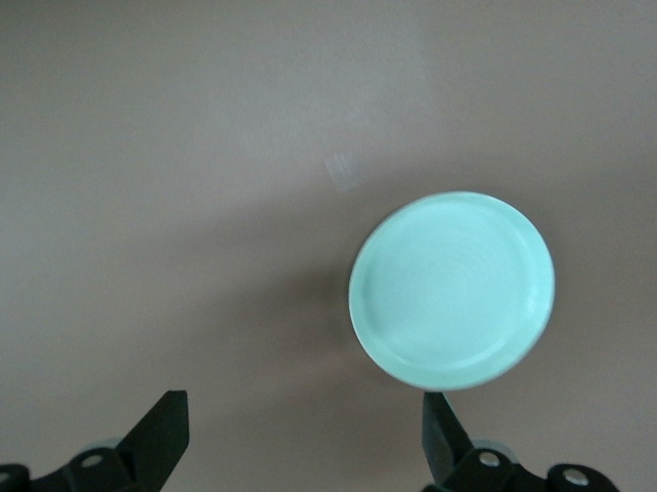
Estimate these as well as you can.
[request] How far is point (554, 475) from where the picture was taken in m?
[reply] 0.097 metres
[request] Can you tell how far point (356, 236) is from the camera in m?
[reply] 0.355 metres
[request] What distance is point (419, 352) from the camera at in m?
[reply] 0.373 metres
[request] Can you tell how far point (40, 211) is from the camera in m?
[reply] 0.337 metres
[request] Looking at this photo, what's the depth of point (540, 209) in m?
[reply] 0.355 metres
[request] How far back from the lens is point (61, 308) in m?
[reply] 0.358 metres
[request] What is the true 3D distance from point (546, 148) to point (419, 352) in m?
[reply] 0.214 metres
